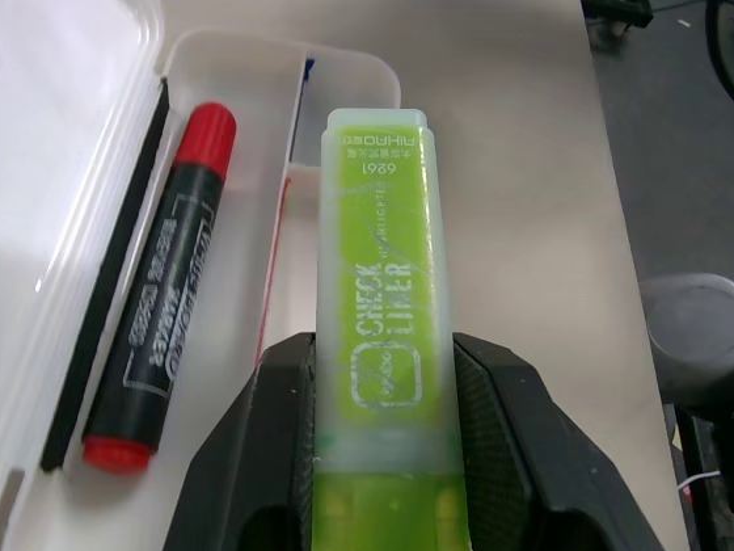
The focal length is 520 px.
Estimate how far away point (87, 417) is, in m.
0.136
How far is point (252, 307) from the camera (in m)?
0.160
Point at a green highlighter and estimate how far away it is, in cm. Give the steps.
Position in the image: (380, 328)
Edge pixels: (317, 368), (454, 368)
Apparent size = 454 - 317 = 137 px
Physical size ≈ 2.3 cm
Distance from the camera = focal length · physical size / apparent size = 520 · 2.3 / 137 = 8.7 cm
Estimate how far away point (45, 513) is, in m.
0.128
